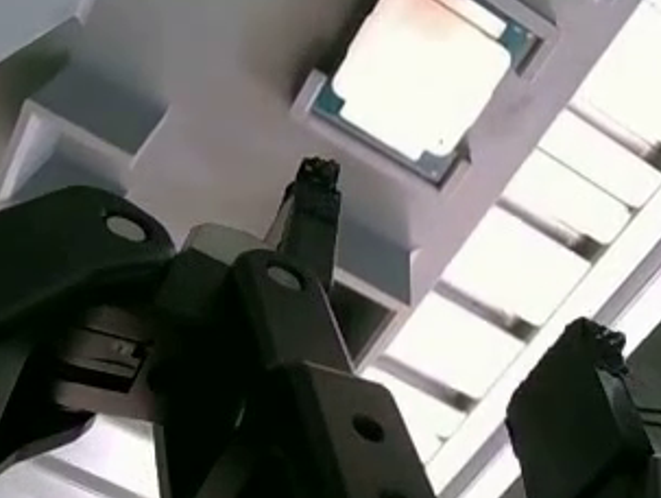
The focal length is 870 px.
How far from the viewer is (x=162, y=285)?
109 mm

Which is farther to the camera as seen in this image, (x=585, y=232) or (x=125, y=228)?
(x=585, y=232)

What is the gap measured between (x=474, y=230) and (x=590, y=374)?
0.546 feet

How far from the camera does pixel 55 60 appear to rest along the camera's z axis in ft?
0.935

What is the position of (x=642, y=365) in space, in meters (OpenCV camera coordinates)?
(0.485, 0.180, 1.310)

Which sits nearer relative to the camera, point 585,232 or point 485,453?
point 585,232

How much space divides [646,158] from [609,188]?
16 millimetres

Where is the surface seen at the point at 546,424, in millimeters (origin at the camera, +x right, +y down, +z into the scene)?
(36, 29, 140)

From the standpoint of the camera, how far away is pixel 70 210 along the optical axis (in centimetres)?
10.8

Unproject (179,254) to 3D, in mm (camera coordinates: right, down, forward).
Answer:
(-20, 1, 116)

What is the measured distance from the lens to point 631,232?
0.304 m

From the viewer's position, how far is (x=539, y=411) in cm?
14.4

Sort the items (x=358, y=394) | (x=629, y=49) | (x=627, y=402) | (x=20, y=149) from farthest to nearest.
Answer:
(x=629, y=49), (x=20, y=149), (x=627, y=402), (x=358, y=394)

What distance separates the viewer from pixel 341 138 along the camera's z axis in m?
0.277

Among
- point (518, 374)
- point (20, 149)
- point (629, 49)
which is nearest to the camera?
point (20, 149)

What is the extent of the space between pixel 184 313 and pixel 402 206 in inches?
7.72

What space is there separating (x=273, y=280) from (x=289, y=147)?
18.3 centimetres

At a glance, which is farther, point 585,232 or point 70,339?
point 585,232

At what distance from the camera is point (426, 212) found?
298 mm

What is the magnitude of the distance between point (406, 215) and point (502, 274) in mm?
45

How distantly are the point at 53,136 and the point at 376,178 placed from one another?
10.4 cm

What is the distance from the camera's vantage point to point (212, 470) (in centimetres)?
9.9

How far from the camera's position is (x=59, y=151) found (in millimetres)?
297
